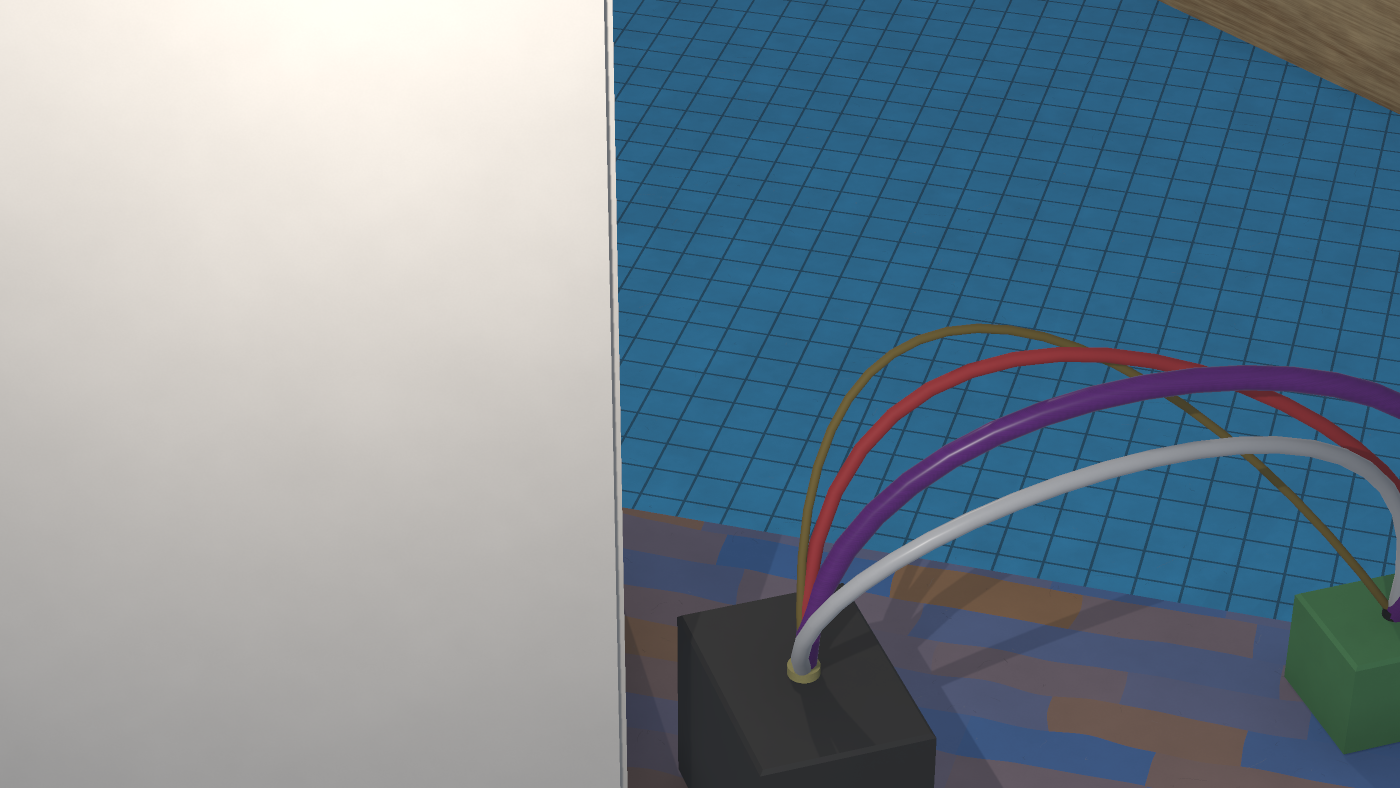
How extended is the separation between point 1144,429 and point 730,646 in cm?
194.9

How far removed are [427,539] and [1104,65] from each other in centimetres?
290.8

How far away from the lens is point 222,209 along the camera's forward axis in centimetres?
125.6

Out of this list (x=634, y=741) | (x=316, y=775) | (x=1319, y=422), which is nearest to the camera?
(x=316, y=775)

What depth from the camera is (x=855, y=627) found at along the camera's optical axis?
1.57 meters

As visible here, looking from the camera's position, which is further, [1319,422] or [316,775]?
[1319,422]

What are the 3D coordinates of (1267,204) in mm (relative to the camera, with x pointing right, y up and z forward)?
(693, 231, 3845)

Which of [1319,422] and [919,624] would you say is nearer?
[1319,422]

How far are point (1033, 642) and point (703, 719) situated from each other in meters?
0.24

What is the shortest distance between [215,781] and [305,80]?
361 mm

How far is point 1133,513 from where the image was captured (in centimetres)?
331.4

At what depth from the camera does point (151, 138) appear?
1236 millimetres

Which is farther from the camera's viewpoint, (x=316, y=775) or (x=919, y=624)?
(x=919, y=624)

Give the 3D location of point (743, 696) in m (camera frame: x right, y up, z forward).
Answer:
(0.021, -0.146, 1.522)

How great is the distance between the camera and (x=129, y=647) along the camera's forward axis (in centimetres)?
137.6

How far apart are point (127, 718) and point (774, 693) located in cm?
31.6

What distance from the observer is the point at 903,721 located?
150.6cm

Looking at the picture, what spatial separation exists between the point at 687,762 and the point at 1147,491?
1804mm

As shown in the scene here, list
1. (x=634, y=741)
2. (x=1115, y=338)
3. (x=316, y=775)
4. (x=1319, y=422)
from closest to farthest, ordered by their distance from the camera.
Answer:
1. (x=316, y=775)
2. (x=1319, y=422)
3. (x=634, y=741)
4. (x=1115, y=338)

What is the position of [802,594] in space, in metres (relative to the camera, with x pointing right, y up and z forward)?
(0.050, -0.097, 1.524)

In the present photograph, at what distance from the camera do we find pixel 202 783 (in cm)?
142.1

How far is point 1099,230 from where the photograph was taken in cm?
379.4

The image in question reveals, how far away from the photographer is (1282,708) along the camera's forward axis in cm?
167.5
